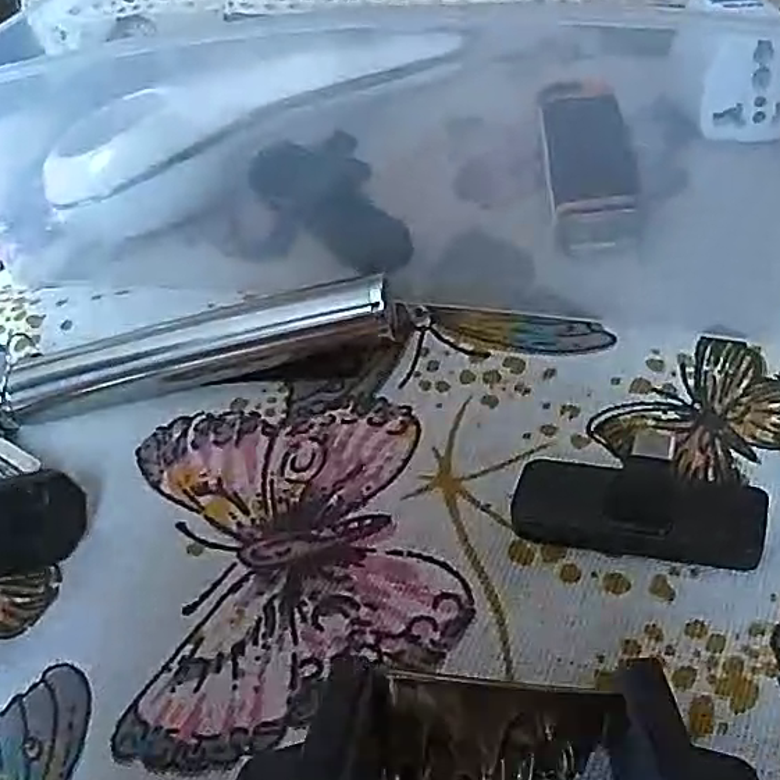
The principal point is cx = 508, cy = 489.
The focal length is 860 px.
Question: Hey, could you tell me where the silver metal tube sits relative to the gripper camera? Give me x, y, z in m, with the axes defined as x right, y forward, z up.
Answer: [-0.062, 0.180, 0.029]

